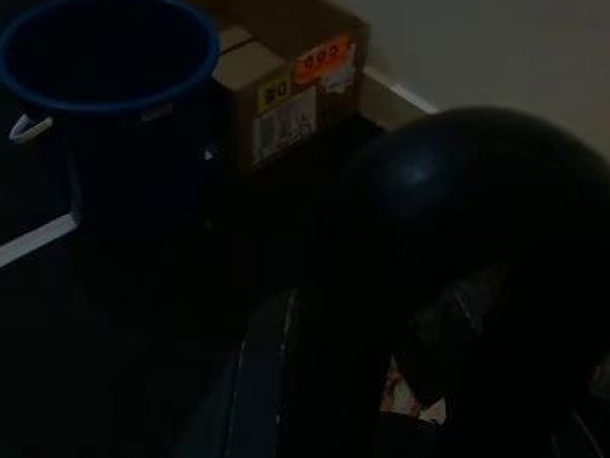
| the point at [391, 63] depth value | 998 mm. |
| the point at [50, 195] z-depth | 957 mm. |
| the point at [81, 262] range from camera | 885 mm. |
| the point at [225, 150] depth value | 972 mm. |
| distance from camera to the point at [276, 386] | 75 mm. |
